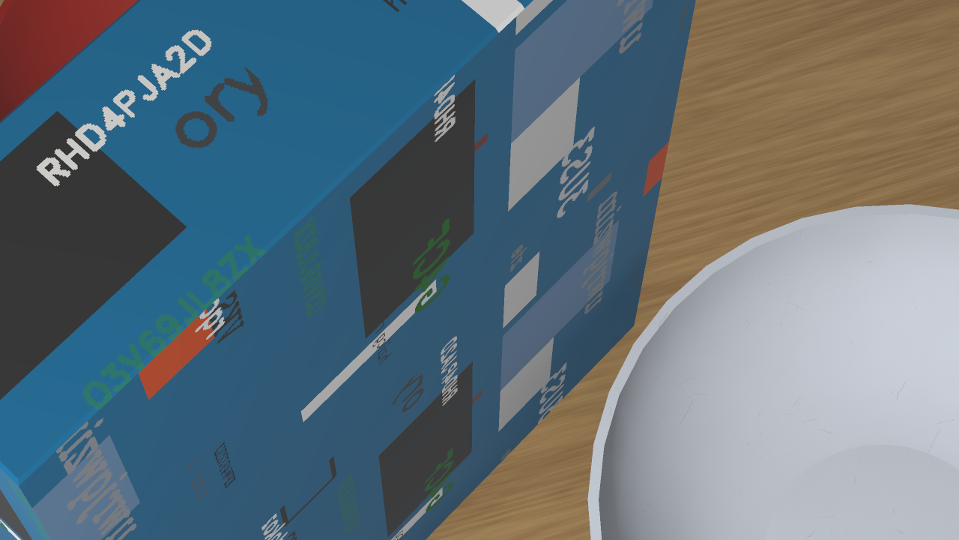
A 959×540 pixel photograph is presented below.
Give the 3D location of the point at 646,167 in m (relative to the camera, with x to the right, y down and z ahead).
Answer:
(0.044, -0.027, 0.581)

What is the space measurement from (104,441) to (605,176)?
7.34 inches

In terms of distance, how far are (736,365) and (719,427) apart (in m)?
0.019

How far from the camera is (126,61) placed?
1.385ft

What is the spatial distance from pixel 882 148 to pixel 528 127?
27.5cm

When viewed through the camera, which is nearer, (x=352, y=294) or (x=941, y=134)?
(x=352, y=294)

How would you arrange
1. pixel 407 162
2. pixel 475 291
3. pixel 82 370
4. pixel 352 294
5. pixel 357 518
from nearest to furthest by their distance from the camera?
pixel 82 370, pixel 407 162, pixel 352 294, pixel 475 291, pixel 357 518

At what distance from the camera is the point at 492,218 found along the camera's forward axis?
0.504m

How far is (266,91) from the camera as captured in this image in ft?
1.377

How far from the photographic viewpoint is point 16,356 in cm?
39.9

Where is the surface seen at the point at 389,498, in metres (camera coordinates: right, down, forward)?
(-0.024, 0.062, 0.604)

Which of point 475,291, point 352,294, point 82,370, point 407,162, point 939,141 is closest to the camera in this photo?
point 82,370

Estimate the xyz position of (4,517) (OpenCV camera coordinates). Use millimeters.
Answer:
(-99, 52, 466)

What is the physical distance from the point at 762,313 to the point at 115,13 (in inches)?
9.17

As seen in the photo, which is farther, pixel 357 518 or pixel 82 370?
pixel 357 518

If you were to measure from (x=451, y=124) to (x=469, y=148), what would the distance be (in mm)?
20

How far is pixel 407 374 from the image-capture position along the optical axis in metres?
0.536

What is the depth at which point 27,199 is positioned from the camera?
41.1cm

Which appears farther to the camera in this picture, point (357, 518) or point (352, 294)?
point (357, 518)

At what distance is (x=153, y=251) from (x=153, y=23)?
47mm

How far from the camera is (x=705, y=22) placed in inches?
29.31

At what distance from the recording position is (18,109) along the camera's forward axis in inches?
16.46

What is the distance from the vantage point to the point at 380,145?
417 mm
